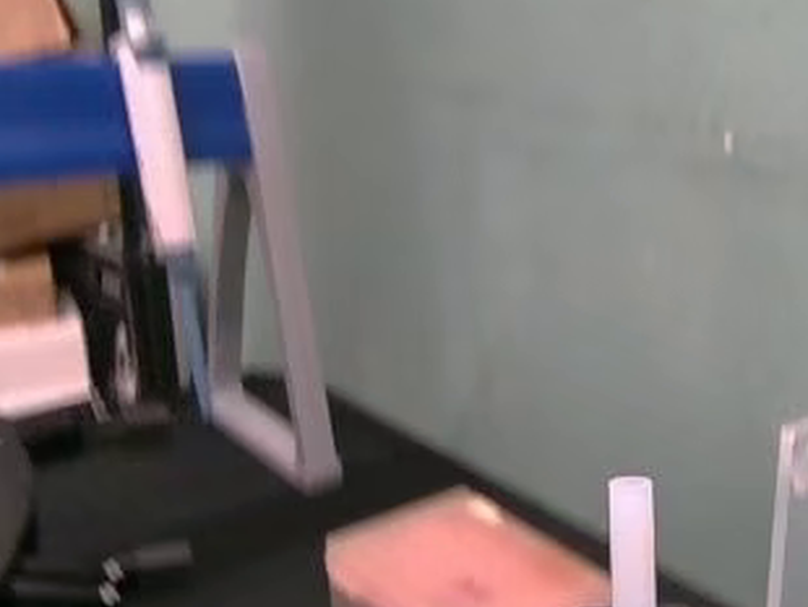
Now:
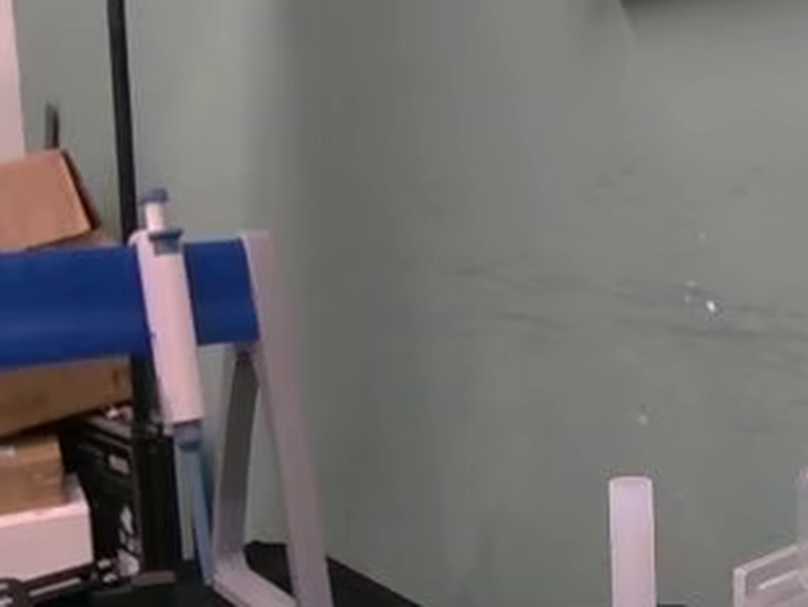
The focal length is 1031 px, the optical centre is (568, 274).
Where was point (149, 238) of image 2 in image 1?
[133, 53]
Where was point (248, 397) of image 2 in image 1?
[242, 223]
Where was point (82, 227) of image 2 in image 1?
[61, 36]
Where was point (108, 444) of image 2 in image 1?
[101, 259]
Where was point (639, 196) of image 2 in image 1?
[657, 20]
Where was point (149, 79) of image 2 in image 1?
out of view
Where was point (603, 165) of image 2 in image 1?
out of view
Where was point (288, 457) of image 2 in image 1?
[285, 286]
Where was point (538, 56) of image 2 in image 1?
out of view
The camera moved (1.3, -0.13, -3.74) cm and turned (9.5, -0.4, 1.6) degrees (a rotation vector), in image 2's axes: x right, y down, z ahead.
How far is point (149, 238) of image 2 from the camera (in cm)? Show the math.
Match in image 1: (133, 53)
Lens distortion: small
With the camera's turn undone = (133, 53) rotated by (-9.5, 0.4, -1.6) degrees = (147, 239)
Parallax in x = 147 - 149 = -2 px, too small to triangulate
Depth by eye ≈ 61.7 cm
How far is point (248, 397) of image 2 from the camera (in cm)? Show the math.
Match in image 1: (242, 223)
Lens distortion: small
With the camera's turn undone = (242, 223) rotated by (-9.5, 0.4, -1.6) degrees = (249, 404)
Parallax in y = 404 - 397 = 7 px, too small to triangulate
Depth by eye ≈ 73.2 cm
